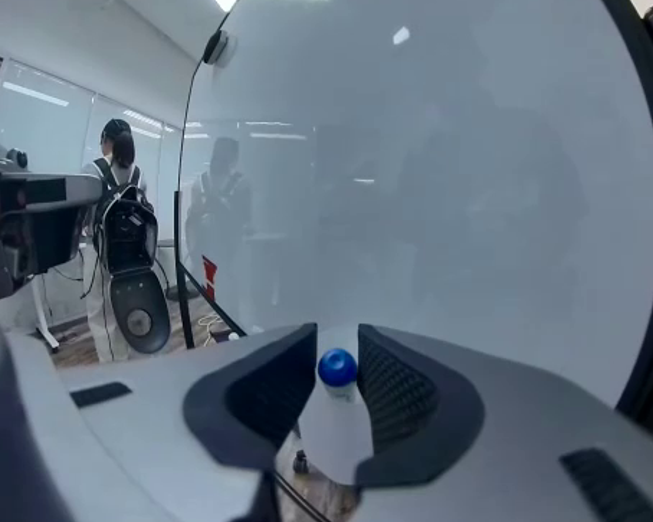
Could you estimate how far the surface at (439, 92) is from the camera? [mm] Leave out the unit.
103
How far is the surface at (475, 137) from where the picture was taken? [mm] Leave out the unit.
96
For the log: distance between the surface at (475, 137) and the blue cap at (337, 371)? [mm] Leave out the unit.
149
